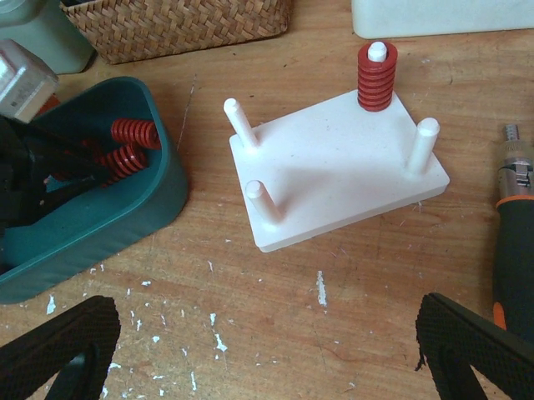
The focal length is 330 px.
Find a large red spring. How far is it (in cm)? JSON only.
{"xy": [375, 75], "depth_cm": 25.6}
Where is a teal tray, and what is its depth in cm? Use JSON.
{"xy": [97, 107], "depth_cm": 33.9}
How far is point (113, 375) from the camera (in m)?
0.26
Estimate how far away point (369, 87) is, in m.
0.27
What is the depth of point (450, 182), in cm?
26.1
